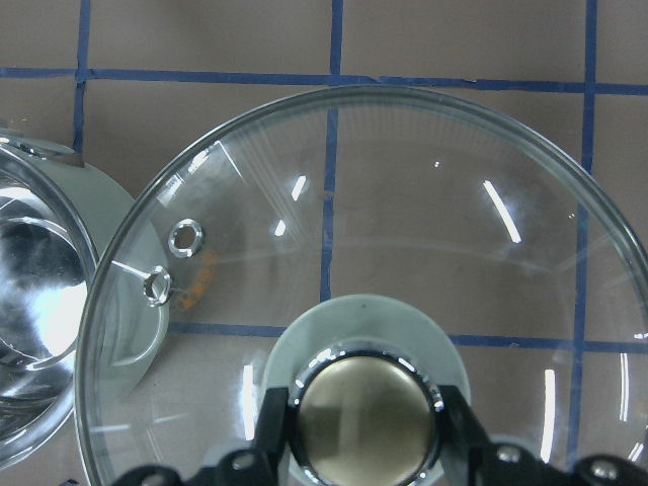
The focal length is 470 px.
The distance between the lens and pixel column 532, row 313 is 430 mm.
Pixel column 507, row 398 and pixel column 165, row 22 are 472 mm apart.
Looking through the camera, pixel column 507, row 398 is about 431 mm away.
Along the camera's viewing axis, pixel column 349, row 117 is 220 mm out.
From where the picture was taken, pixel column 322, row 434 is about 134 mm away.
